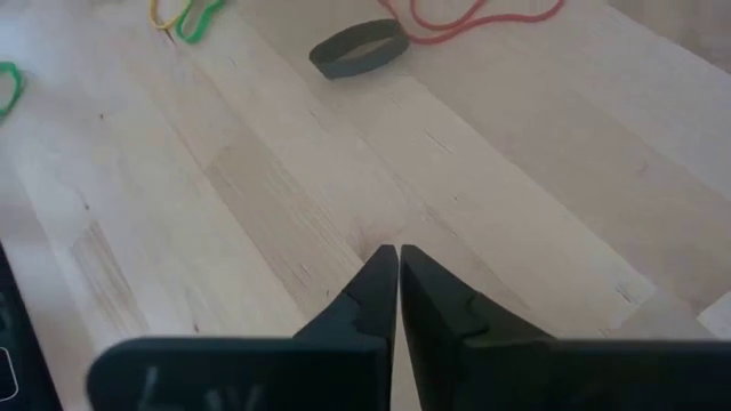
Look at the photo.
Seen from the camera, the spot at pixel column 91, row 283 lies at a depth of 10.7 in.
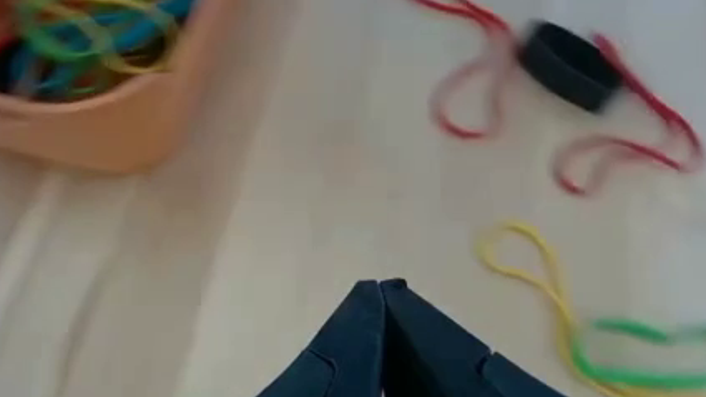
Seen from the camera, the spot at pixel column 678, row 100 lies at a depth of 11.9 in.
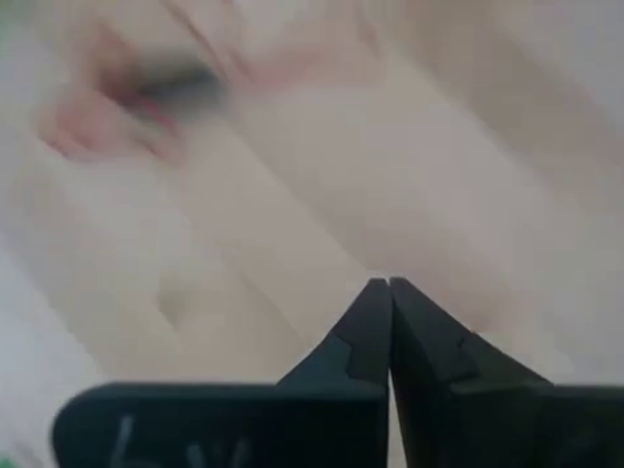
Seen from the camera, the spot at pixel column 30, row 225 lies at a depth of 10.0 in.
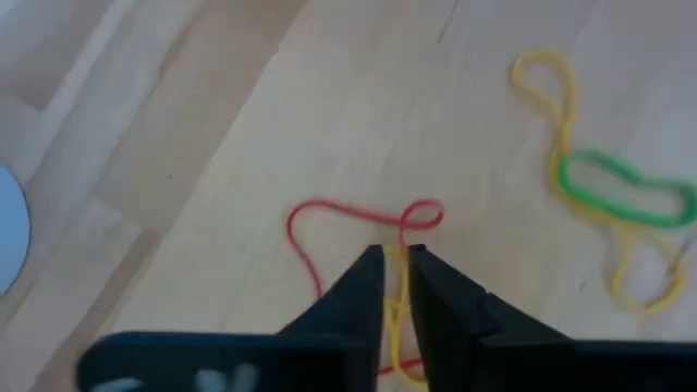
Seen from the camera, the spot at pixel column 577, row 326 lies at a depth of 6.9 in.
